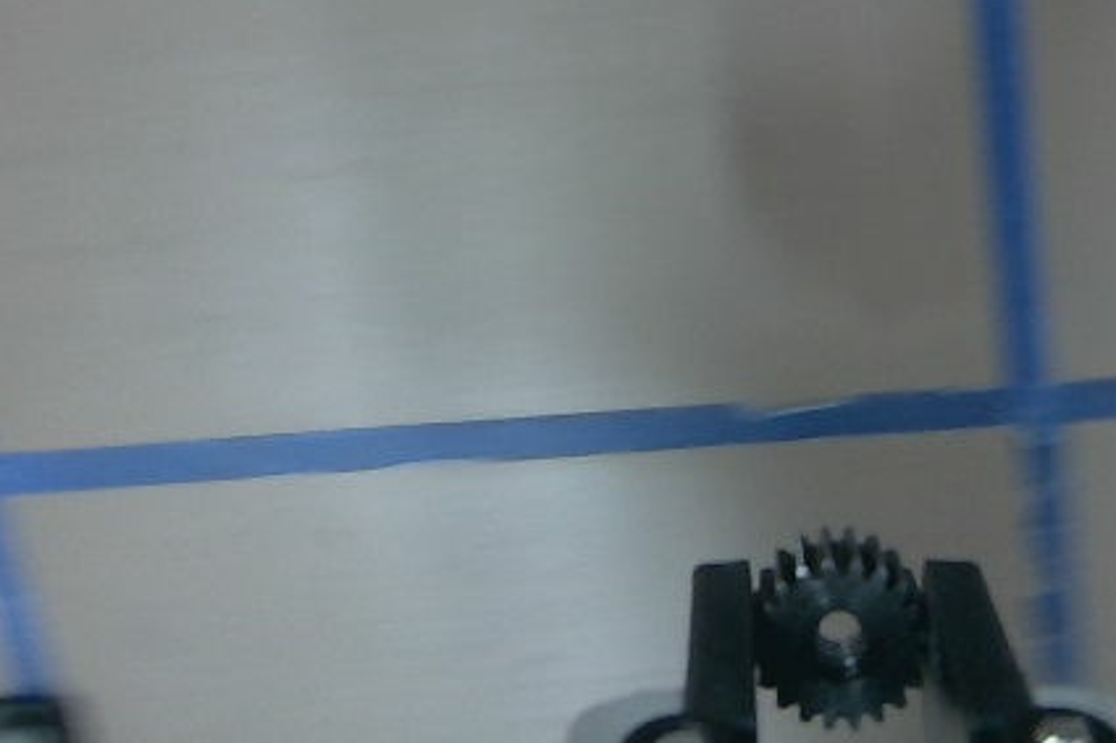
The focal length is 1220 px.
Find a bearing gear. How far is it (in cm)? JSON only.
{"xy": [836, 605], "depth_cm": 14.6}
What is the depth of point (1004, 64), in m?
0.253
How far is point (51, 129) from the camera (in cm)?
25.6
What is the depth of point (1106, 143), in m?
0.257
